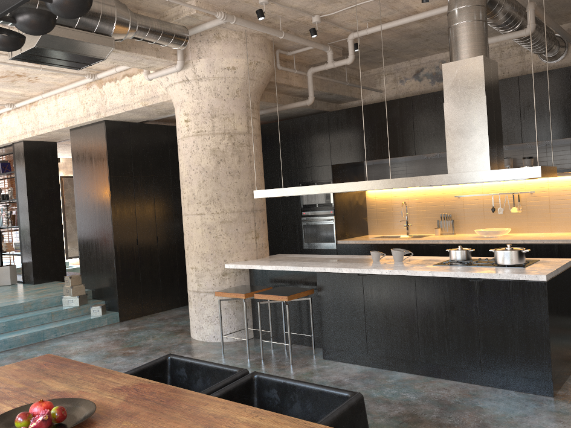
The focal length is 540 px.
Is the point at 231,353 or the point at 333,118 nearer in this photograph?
the point at 231,353

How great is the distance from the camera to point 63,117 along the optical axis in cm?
839

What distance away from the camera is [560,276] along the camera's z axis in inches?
175

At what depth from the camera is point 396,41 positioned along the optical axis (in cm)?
756

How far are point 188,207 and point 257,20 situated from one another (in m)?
2.38

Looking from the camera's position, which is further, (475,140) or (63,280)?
(63,280)

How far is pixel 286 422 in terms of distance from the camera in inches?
85.1

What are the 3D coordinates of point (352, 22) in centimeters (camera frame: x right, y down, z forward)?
(83, -237, 659)

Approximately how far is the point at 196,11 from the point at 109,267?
13.9ft

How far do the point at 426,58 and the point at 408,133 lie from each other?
5.34ft

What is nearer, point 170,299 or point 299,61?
point 299,61

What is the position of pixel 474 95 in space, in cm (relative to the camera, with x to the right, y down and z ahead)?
(164, -103, 464)

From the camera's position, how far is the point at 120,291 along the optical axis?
8027 millimetres

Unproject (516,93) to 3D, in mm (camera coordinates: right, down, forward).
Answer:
(2918, -1516, 6736)

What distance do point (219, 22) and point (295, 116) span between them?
13.6 feet

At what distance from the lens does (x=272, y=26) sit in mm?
6492

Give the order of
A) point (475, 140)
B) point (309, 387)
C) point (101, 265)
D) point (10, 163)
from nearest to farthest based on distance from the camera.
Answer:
point (309, 387), point (475, 140), point (101, 265), point (10, 163)

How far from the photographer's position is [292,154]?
907 centimetres

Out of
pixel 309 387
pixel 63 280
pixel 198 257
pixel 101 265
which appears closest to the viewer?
pixel 309 387

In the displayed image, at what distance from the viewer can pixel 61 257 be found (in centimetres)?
994

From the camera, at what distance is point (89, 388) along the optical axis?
2751 mm

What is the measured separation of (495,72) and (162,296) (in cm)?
602

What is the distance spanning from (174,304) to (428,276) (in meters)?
5.21
